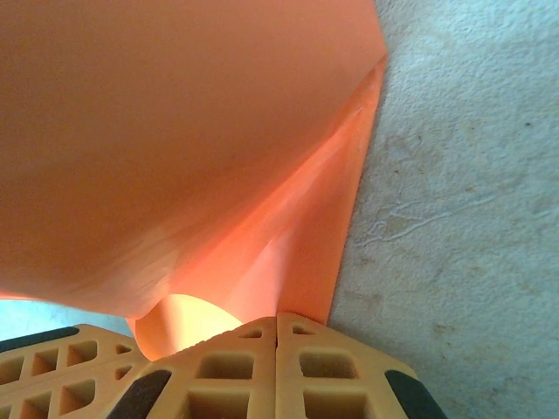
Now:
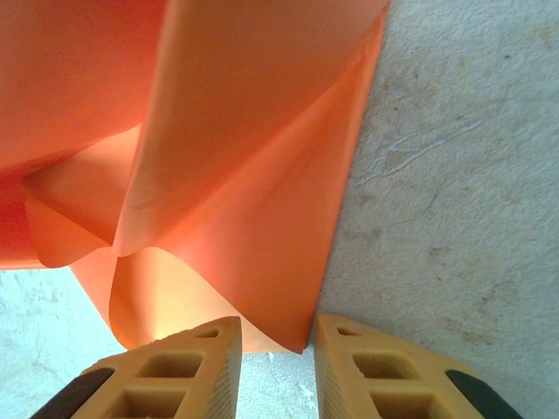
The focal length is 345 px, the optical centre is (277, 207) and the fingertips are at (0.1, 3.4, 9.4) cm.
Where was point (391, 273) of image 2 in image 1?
[393, 341]
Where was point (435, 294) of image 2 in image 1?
[439, 372]
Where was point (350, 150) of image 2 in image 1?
[349, 210]
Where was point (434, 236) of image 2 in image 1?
[438, 312]
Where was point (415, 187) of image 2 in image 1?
[418, 257]
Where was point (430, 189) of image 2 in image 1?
[434, 263]
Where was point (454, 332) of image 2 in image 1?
[460, 415]
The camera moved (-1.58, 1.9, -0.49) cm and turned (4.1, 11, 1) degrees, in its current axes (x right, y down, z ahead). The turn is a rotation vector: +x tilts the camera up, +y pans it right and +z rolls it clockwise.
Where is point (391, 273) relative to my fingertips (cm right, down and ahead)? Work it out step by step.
Match in image 1: (393, 341)
Lens distortion: small
Without the rotation = (393, 341) rotated by (-4.1, -11, -1) degrees = (328, 362)
Parallax in y = 362 - 273 = 89 px
Pixels from centre = 362 - 207 = 155 px
Depth = (focal length × move down - pixels from centre × move ahead) / parallax = (345 × 1.9 - 155 × (-0.49)) / 89 = (655.5 - (-75.95)) / 89 = 731.45 / 89 = 8.2 cm
Right of the camera = (x - centre x) × depth / focal length = (391 - 277) × 8.2 / 345 = 2.7 cm
Down from the camera = (y - centre y) × depth / focal length = (273 - 207) × 8.2 / 345 = 1.6 cm
From the fingertips = (right, down, depth) - fingertips = (2.7, 1.6, 8.2) - (0.1, 3.4, 9.4) = (2.6, -1.8, -1.2) cm
Between the fingers? no
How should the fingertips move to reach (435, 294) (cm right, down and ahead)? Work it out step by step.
Match in image 1: (439, 372)
Lens distortion: small
Without the rotation = (439, 372) rotated by (-4.1, -11, -1) degrees = (371, 388)
Parallax in y = 388 - 294 = 94 px
Pixels from centre = 388 - 207 = 181 px
Depth = (focal length × move down - pixels from centre × move ahead) / parallax = (345 × 1.9 - 181 × (-0.49)) / 94 = (655.5 - (-88.69)) / 94 = 744.19 / 94 = 7.9 cm
Right of the camera = (x - centre x) × depth / focal length = (435 - 277) × 7.9 / 345 = 3.6 cm
Down from the camera = (y - centre y) × depth / focal length = (294 - 207) × 7.9 / 345 = 2.0 cm
From the fingertips = (right, down, depth) - fingertips = (3.6, 2.0, 7.9) - (0.1, 3.4, 9.4) = (3.5, -1.4, -1.5) cm
Between the fingers? no
